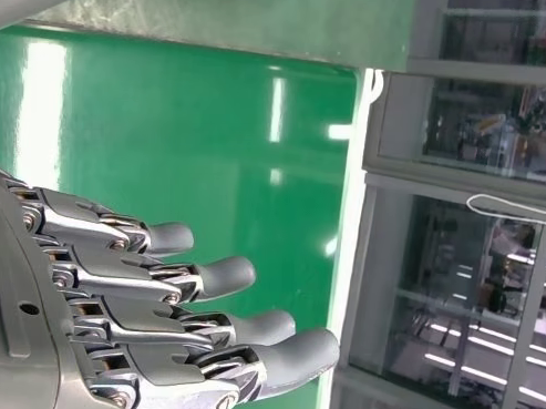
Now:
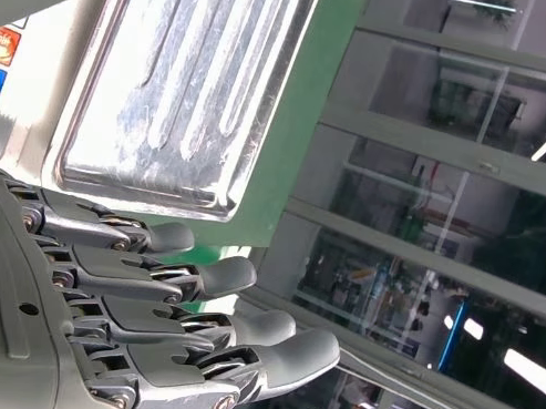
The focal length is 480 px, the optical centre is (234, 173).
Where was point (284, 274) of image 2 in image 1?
[406, 139]
